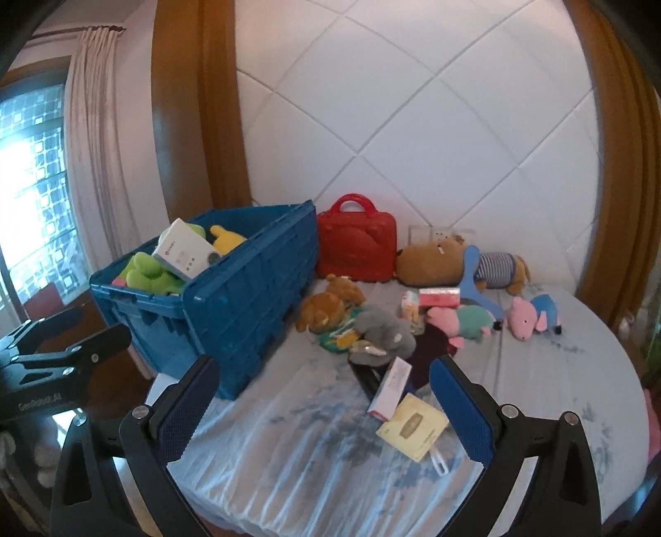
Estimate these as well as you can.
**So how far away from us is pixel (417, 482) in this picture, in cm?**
It's about 30.3cm away.

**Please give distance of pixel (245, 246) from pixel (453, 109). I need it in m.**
Roughly 0.793m.

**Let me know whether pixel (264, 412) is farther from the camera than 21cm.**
Yes

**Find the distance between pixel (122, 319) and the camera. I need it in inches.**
Roughly 17.3in from the viewpoint.

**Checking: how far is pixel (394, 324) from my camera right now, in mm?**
Pixel (394, 324) sits about 535mm away.

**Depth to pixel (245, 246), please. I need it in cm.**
The camera is 45.5cm from pixel (245, 246).

